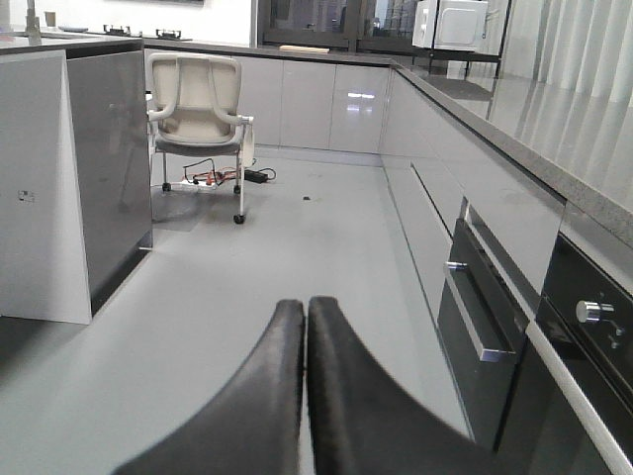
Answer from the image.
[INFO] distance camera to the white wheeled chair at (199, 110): 2.43 m
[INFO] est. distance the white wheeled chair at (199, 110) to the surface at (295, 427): 2.48 m
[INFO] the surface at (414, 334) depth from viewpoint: 1.74 m
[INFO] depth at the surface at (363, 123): 3.78 m
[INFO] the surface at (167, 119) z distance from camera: 2.45 m
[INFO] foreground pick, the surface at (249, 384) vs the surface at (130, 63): the surface at (249, 384)
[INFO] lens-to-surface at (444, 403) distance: 1.43 m
